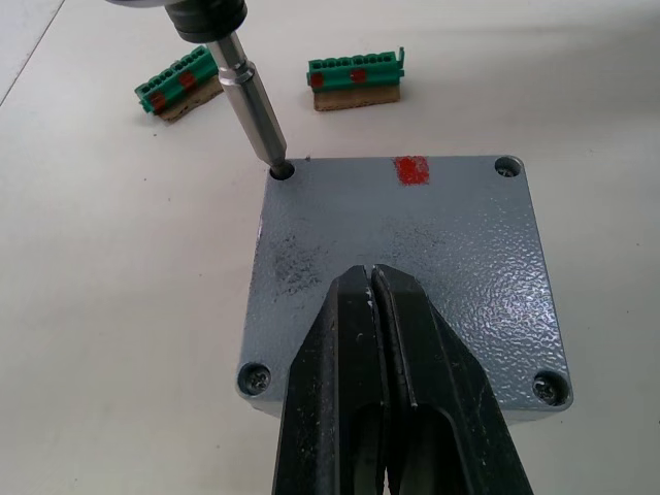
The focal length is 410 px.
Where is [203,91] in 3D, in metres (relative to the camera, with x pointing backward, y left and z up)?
(-0.207, 0.065, 0.080)

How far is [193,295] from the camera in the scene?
0.153 metres

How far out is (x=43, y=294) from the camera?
0.522ft

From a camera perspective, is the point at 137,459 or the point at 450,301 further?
the point at 137,459

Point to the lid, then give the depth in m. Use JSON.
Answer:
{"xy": [414, 267], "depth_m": 0.101}

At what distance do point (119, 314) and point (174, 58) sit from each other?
15.1cm

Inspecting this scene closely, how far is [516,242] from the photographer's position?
103 mm

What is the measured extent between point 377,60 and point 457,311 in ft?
0.470

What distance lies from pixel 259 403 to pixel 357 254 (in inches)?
1.66

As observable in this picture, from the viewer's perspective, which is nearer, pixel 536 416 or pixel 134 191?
pixel 536 416

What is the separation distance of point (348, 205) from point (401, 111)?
0.105m

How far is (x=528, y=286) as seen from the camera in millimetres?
97

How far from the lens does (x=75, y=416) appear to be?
136 mm

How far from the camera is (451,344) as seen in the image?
0.070m

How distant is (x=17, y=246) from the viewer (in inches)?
6.74

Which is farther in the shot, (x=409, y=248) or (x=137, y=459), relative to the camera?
(x=137, y=459)

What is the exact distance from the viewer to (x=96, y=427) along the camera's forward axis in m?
0.133

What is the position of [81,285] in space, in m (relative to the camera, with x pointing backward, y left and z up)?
(-0.160, 0.099, -0.015)
